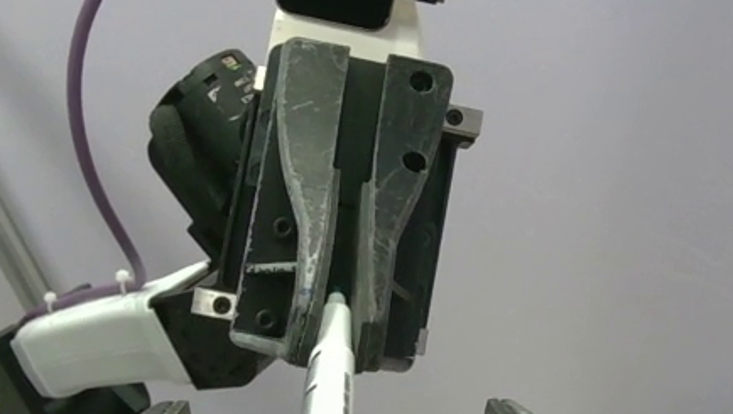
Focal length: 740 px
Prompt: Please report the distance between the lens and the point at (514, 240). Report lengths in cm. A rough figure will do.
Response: 71 centimetres.

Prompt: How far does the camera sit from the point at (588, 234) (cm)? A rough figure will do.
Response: 70 centimetres.

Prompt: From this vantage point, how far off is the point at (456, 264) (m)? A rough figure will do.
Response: 0.72 metres.

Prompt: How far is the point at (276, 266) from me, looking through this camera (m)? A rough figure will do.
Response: 0.23 metres.

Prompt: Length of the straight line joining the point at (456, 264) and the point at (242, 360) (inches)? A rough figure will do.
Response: 15 inches.

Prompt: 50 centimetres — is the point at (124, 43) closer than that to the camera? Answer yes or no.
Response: No.

